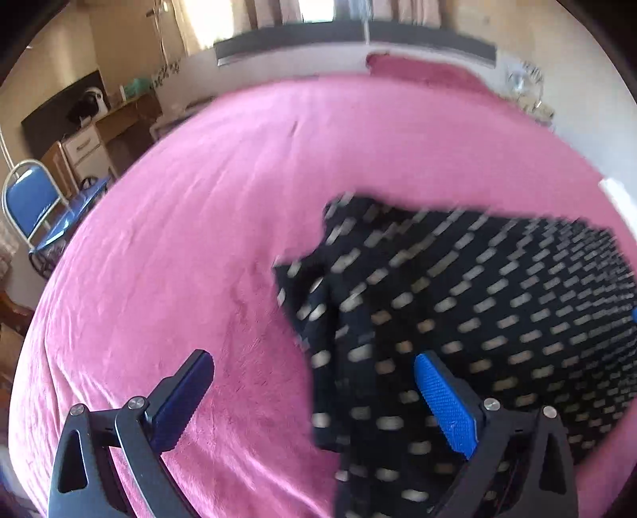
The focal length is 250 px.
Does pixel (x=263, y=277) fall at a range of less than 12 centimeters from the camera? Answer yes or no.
no
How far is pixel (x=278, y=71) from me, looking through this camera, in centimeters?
Somewhere near 108.8 centimeters.
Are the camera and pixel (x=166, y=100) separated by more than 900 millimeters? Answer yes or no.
yes
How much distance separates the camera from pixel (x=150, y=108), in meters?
Its depth is about 1.148 meters.
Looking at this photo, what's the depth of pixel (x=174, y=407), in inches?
Close to 2.6 inches.
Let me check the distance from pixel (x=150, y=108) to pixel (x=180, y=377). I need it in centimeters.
Close to 198.8 centimeters.
